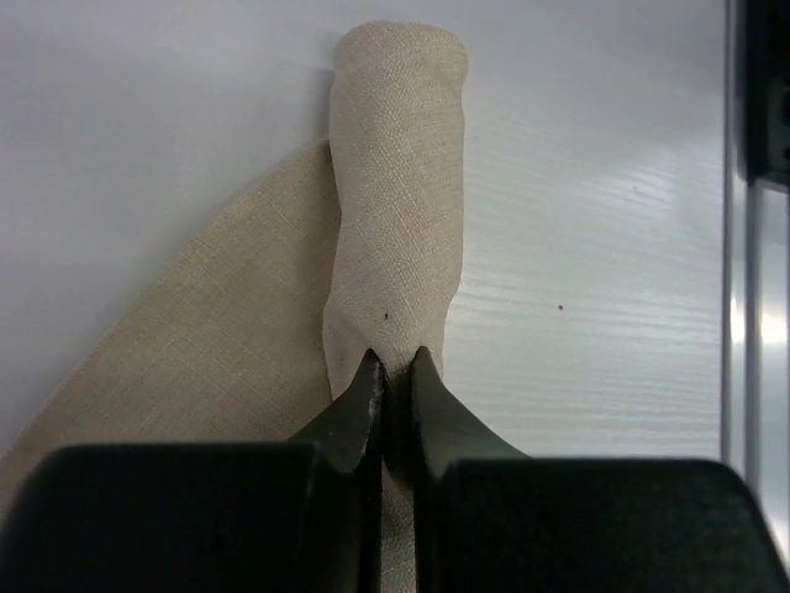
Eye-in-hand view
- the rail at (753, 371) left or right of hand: right
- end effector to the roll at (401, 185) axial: 0.039 m
